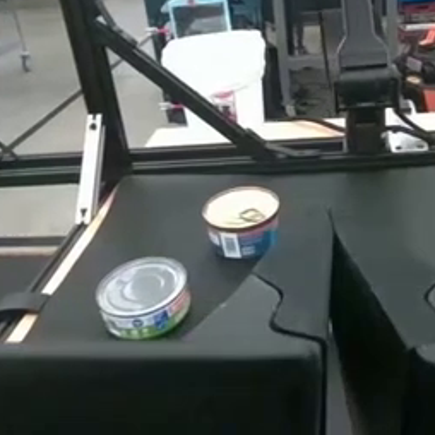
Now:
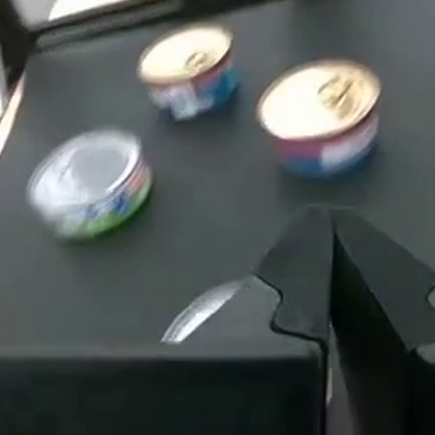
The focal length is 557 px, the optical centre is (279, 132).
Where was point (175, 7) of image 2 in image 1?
[247, 160]
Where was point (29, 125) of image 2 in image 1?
[109, 234]
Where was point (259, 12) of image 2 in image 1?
[315, 179]
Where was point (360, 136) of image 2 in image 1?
hidden
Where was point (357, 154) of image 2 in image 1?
hidden
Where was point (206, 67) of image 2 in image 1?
[254, 222]
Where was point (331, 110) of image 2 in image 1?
hidden
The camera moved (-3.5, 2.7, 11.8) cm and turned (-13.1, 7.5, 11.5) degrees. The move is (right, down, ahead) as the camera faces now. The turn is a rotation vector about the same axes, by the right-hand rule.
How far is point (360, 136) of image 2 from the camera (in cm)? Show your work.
Match in image 1: hidden, so can't triangulate
Estimated depth ≈ 38.1 cm
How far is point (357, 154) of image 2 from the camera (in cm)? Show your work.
Match in image 1: hidden, so can't triangulate
Estimated depth ≈ 39.0 cm
